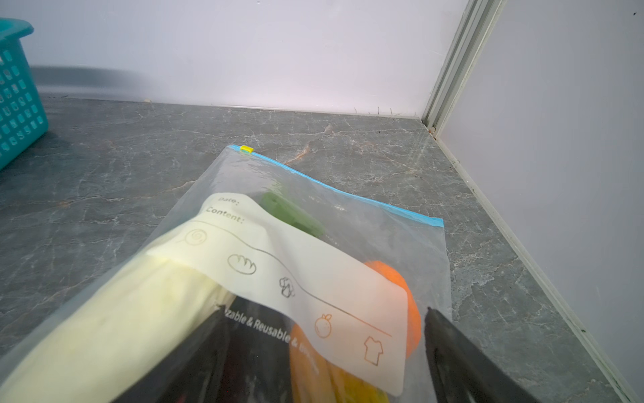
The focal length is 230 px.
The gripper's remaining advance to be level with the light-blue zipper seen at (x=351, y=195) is 181 mm.
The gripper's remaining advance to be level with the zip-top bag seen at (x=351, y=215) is 153 mm.
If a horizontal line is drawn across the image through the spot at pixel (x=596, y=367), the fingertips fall above it.
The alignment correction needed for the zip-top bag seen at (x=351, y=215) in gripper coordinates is 31 mm right and 47 mm down.
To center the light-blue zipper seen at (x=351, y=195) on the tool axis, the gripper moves 34 mm right and 38 mm down.
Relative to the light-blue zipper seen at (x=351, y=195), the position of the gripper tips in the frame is lower.
